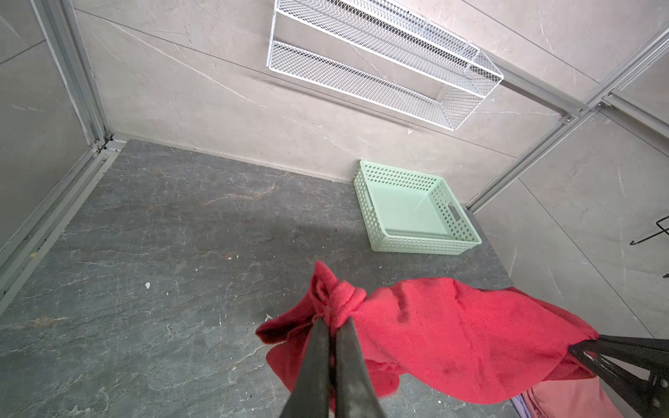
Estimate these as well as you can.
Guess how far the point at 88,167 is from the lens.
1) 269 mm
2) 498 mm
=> 2) 498 mm
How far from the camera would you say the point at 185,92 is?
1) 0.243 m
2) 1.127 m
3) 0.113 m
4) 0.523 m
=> 4) 0.523 m
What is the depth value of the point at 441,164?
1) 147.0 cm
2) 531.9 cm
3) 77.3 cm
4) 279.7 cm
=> 3) 77.3 cm
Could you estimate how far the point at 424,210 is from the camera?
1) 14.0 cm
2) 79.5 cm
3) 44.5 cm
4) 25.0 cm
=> 2) 79.5 cm
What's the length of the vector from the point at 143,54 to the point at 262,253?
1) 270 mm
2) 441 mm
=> 2) 441 mm
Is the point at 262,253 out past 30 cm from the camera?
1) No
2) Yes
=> 2) Yes
